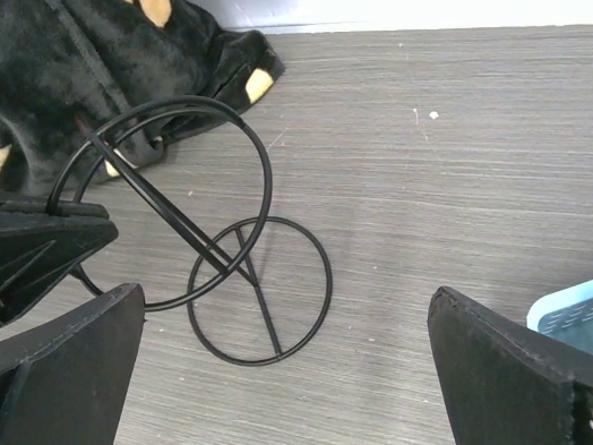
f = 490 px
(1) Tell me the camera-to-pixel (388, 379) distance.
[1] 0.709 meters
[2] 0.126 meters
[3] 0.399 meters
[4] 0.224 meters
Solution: 3
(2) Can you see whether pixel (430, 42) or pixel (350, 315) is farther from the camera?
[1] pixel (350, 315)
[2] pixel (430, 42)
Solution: 2
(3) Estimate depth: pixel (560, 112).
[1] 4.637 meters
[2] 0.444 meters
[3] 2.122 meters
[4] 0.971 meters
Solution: 2
